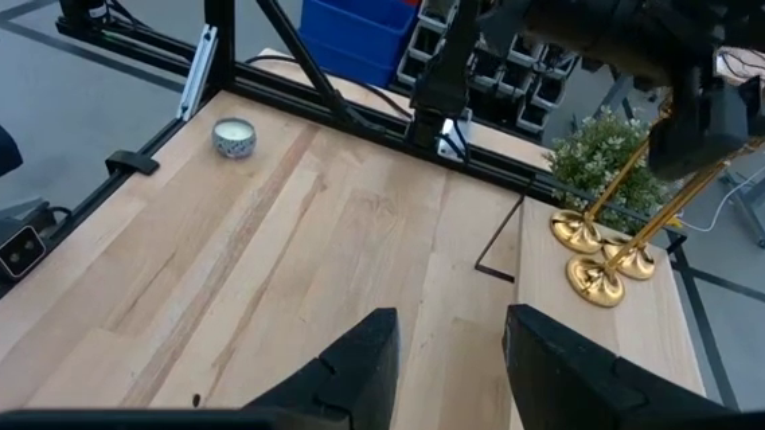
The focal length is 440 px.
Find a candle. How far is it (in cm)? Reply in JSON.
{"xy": [233, 137], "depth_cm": 63.7}
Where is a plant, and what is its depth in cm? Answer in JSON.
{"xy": [604, 148], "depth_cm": 60.8}
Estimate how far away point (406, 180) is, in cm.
73.8
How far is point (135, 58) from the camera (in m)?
0.74
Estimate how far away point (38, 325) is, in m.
0.43
